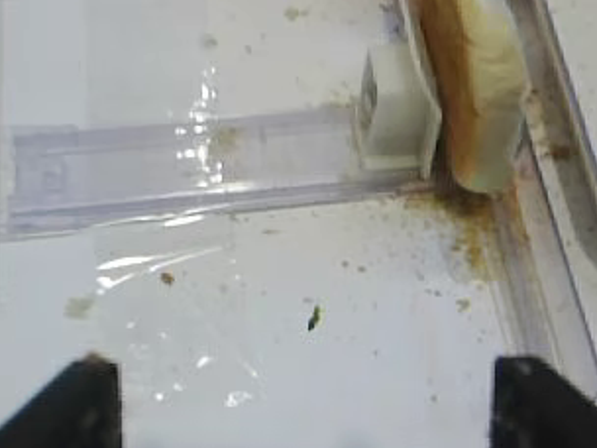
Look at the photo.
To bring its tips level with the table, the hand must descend 16 centimeters.
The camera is 28 centimeters above the table.
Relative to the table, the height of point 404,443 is 0 centimeters.
